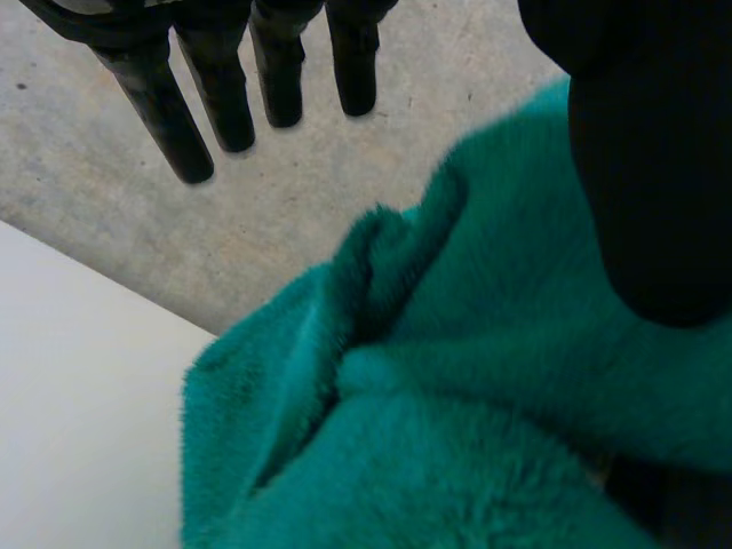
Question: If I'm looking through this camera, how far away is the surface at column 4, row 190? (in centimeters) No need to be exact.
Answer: 43

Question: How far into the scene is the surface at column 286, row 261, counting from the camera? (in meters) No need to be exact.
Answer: 0.48

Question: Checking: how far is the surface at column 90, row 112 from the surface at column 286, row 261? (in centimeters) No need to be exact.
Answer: 23

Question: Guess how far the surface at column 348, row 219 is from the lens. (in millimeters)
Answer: 480

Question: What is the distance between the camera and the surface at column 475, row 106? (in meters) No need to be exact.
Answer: 0.48

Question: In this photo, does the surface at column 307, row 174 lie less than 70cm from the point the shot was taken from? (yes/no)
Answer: yes

